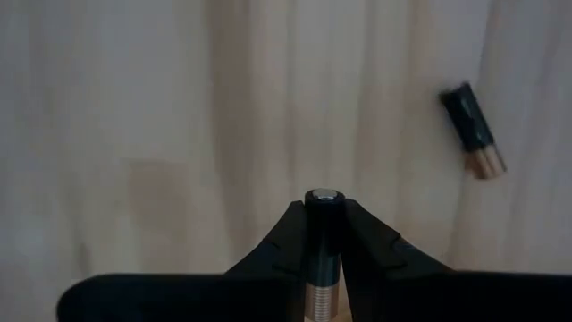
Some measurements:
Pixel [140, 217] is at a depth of 0.202 m.
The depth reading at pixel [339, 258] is 0.098 m.
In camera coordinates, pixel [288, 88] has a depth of 0.162 m.
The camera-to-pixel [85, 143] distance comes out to 0.197 m.
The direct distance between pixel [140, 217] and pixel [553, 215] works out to 0.247 m.
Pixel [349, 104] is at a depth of 0.158 m.
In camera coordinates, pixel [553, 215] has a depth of 0.150 m.
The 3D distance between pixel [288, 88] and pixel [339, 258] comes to 0.099 m.
